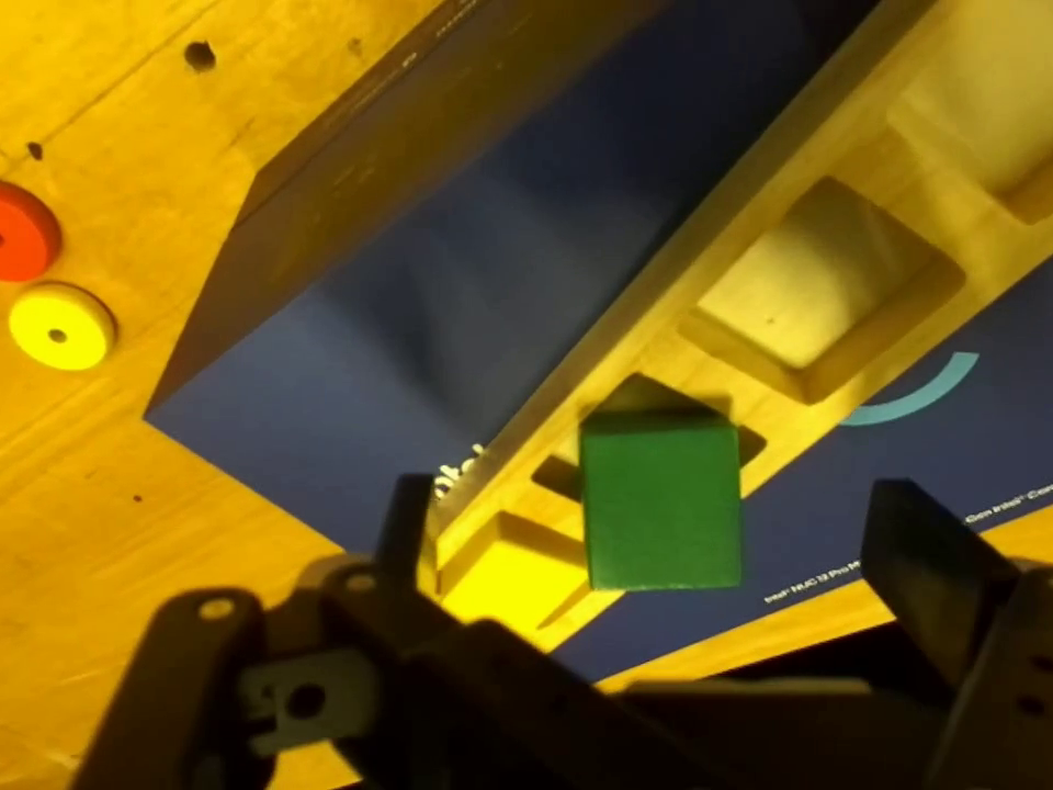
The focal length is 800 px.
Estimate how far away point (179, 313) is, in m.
0.319
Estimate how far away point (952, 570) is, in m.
0.131
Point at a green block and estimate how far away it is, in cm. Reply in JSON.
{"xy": [660, 508], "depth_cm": 16.5}
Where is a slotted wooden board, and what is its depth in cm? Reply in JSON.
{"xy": [960, 209], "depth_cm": 13.3}
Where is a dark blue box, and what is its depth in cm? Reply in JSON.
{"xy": [445, 273], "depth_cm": 16.1}
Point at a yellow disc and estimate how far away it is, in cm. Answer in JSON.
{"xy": [61, 325], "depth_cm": 31.2}
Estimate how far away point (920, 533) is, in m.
0.140
